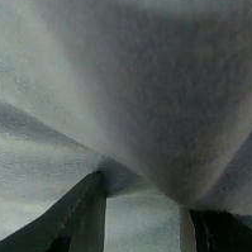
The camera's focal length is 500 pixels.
**Question:** distance camera the surface at (96, 218)
Tell me briefly.
**Answer:** 12.6 cm, roughly.

**Question:** distance camera the surface at (141, 92)
Tell me briefly.
**Answer:** 10.7 cm, roughly.

**Question:** distance camera the surface at (161, 240)
Tell me briefly.
**Answer:** 17.7 cm, roughly.

**Question:** distance camera the surface at (155, 208)
Tell me briefly.
**Answer:** 16.5 cm, roughly.

**Question:** distance camera the surface at (11, 75)
Tell me briefly.
**Answer:** 14.6 cm, roughly.

